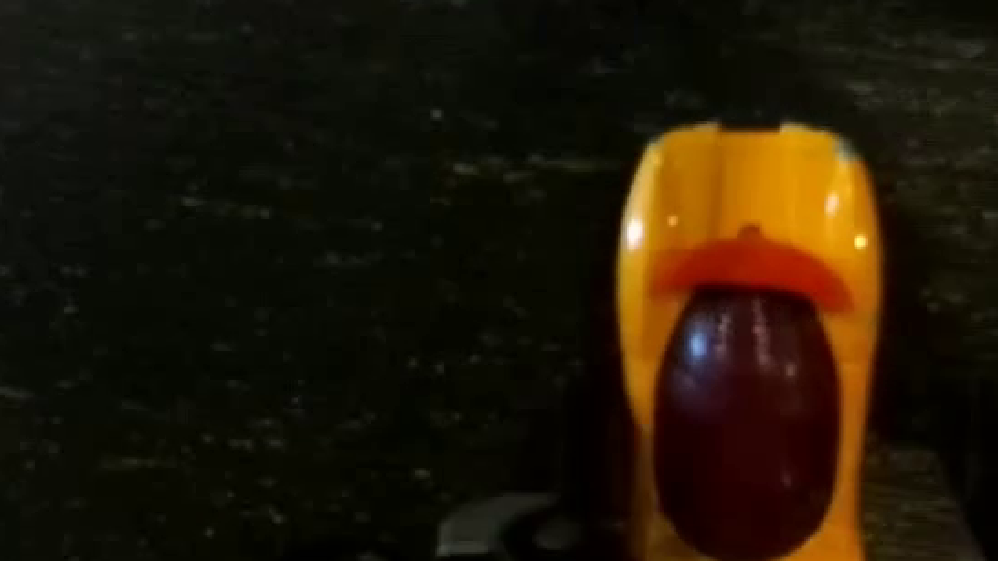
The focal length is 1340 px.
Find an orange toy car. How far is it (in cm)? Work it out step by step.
Location: (744, 225)
Endpoints: (631, 417), (865, 417)
Span in the image = 865 − 631 = 234 px
Actual span ≈ 2.7 cm
Distance = focal length × actual span / span in the image = 1340 × 2.7 / 234 = 15.5 cm
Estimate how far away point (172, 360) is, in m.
0.174
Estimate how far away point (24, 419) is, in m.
0.177
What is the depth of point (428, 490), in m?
0.173
